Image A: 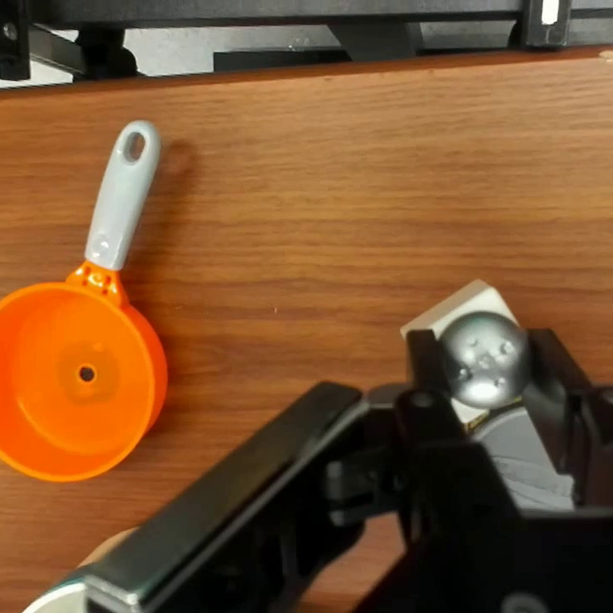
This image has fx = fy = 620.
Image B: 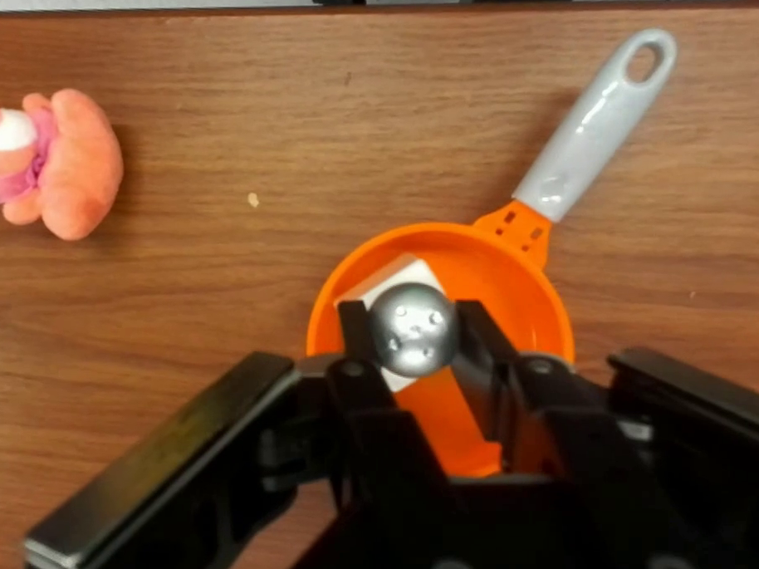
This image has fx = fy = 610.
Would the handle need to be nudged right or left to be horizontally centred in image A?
right
